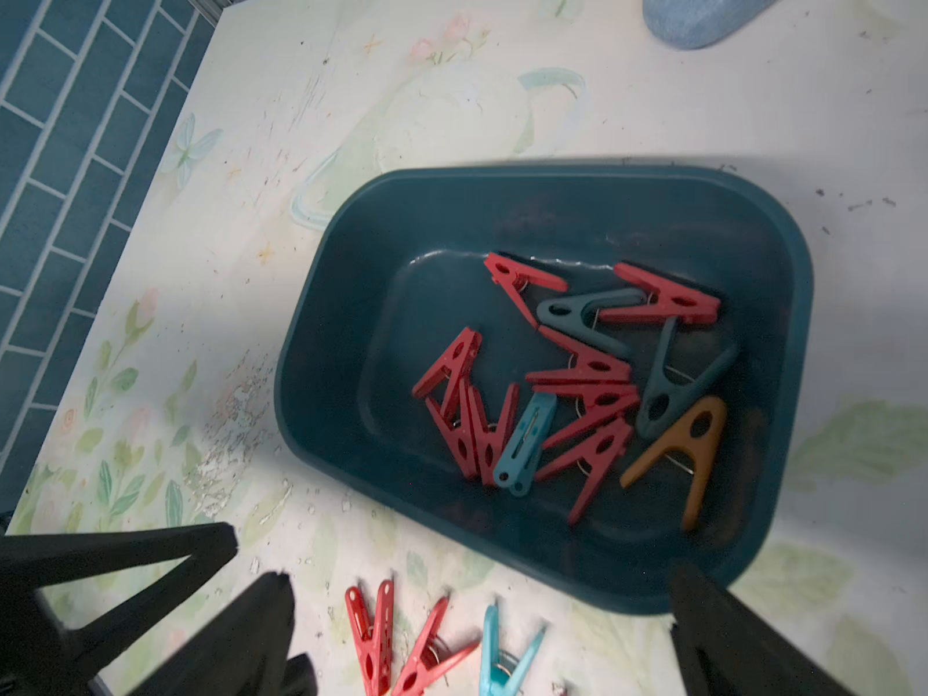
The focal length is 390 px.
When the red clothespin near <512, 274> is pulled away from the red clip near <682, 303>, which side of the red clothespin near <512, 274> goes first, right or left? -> left
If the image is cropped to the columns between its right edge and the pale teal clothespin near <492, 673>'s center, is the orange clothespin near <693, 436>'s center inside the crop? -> yes
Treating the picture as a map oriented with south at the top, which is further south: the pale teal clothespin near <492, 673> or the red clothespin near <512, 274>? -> the red clothespin
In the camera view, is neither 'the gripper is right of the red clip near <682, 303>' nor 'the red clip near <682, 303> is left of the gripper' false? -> no
